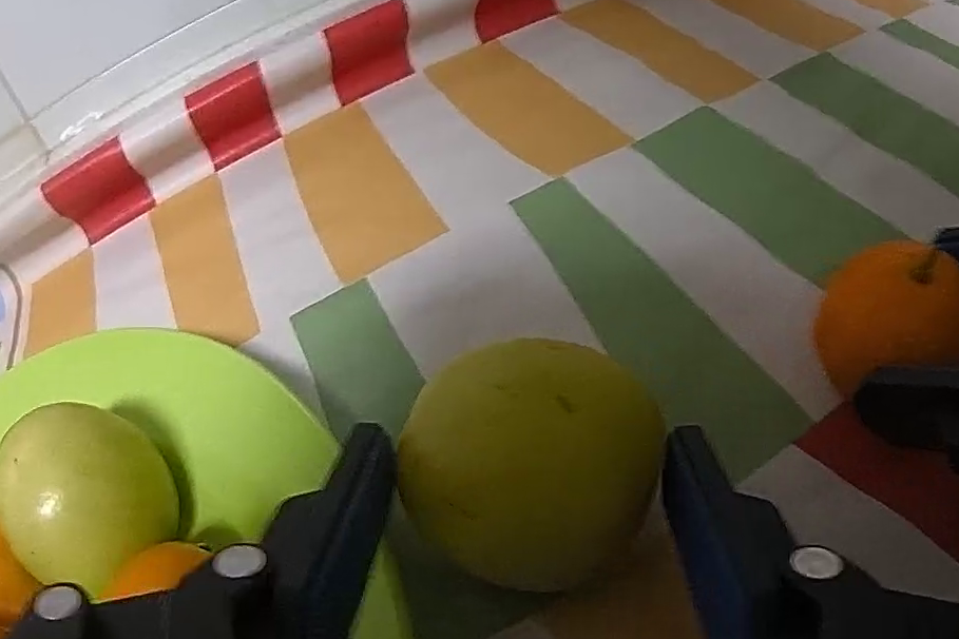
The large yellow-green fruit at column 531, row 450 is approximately 44 mm in width.
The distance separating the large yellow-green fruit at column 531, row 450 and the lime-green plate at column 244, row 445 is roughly 83 mm.
